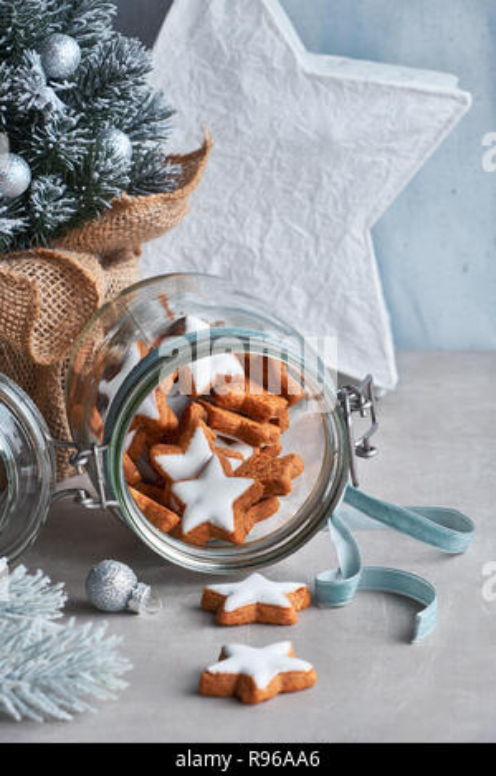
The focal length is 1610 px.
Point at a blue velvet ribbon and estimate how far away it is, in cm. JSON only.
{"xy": [382, 577], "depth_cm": 71.9}
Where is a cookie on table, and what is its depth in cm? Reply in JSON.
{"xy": [257, 672], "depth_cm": 64.0}
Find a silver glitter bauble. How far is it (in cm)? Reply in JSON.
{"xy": [118, 588], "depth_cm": 70.0}
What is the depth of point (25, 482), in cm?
71.9
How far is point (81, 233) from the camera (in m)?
0.783
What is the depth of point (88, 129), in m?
0.766
